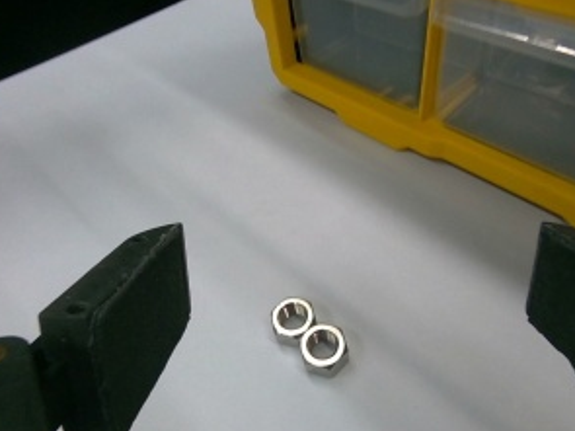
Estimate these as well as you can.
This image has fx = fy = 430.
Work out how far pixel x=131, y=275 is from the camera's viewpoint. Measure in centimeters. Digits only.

7.6

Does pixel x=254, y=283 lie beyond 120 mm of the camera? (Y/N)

Y

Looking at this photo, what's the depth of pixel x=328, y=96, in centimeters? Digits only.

30.4

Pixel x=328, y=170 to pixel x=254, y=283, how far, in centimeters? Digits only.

9.4

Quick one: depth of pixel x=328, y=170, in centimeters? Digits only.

27.9

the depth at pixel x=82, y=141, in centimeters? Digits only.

34.3

